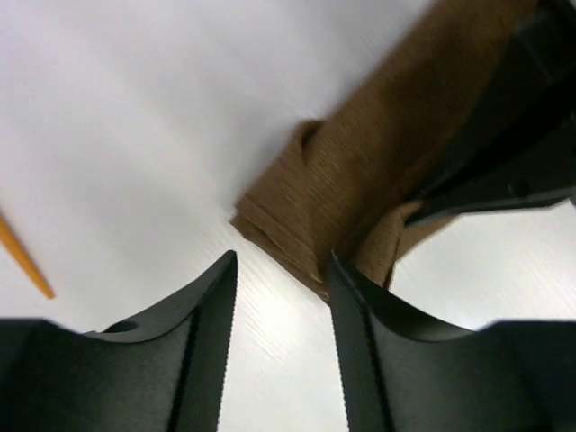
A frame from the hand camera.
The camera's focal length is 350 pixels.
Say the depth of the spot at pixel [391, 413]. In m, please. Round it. 0.07 metres
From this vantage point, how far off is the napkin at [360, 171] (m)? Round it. 0.21 metres
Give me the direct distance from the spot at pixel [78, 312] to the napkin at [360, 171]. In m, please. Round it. 0.21 metres
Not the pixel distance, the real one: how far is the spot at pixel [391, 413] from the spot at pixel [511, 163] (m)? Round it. 0.11 metres
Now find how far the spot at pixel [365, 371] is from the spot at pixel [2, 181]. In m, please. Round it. 0.25 metres
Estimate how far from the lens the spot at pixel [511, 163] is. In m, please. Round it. 0.13 metres
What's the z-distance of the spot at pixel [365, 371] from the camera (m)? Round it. 0.08 metres
